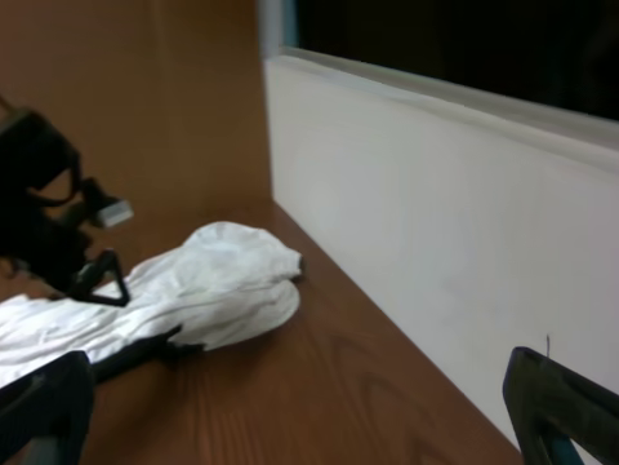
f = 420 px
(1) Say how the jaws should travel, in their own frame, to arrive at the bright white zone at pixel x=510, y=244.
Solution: Right: 22.5 cm, down: 12.6 cm, forward: 32.6 cm.
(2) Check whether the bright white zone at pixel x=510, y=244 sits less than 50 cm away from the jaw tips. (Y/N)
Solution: Y.
